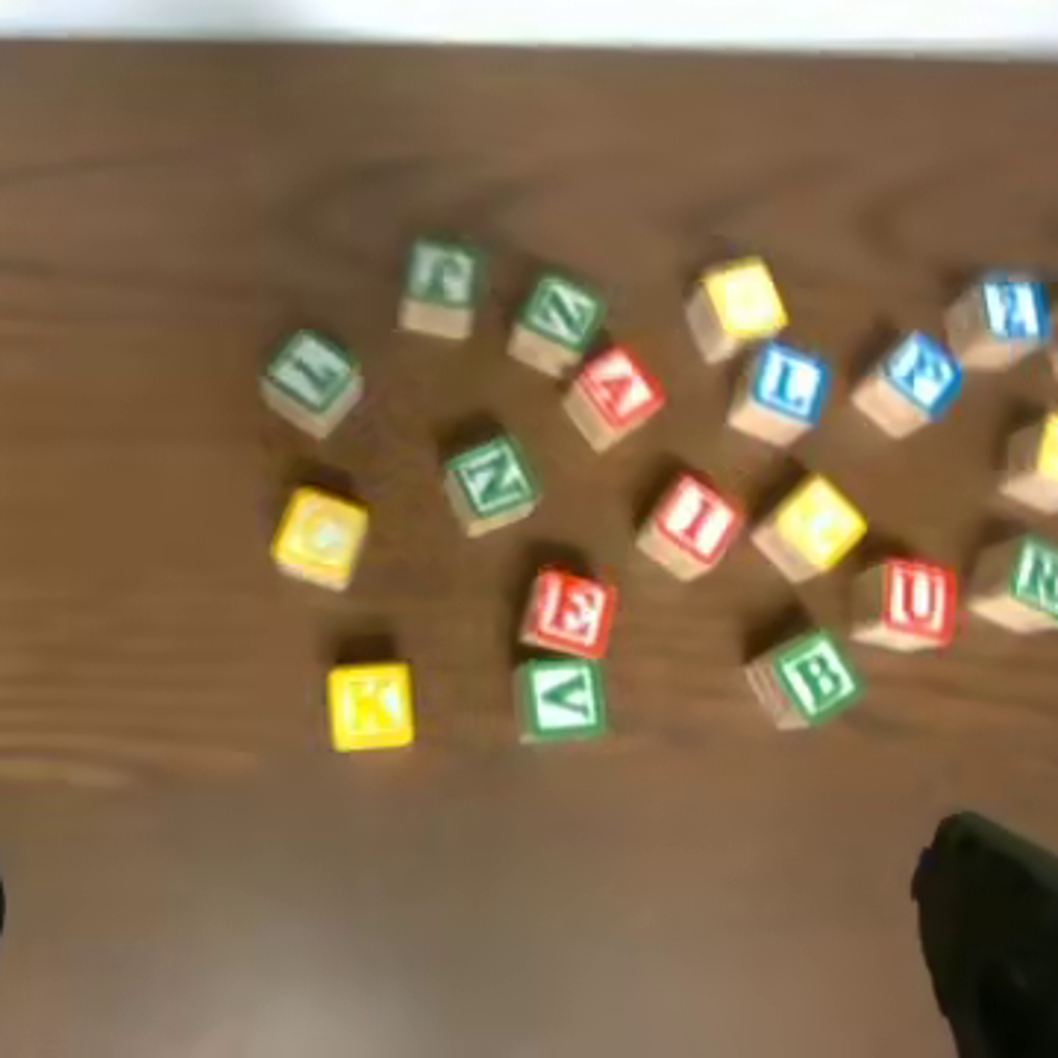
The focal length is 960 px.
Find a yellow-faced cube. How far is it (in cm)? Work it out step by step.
Position in the image: (809, 527)
Endpoints: (775, 566), (845, 495)
Apparent span = √((845 − 775)² + (566 − 495)²) = 100 px
True span ≈ 4.2 cm
Depth = focal length × true span / apparent span = 960 × 4.2 / 100 = 40.3 cm
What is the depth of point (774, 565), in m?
0.429
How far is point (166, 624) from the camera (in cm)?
39.9
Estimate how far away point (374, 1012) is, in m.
0.371
